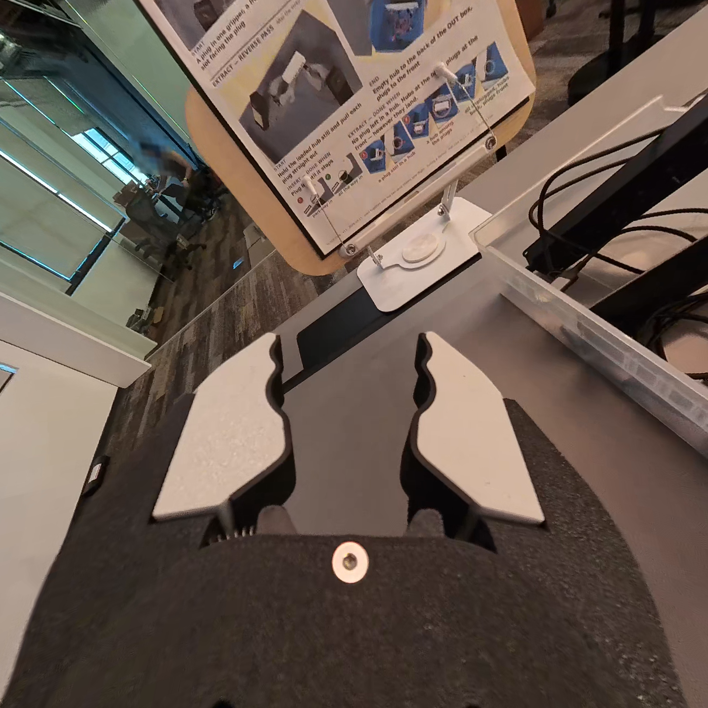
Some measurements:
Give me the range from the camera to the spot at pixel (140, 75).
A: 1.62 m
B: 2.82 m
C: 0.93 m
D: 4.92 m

D

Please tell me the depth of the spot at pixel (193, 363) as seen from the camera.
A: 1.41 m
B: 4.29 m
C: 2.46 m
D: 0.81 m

C

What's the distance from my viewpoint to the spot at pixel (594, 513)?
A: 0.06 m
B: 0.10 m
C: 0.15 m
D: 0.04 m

A

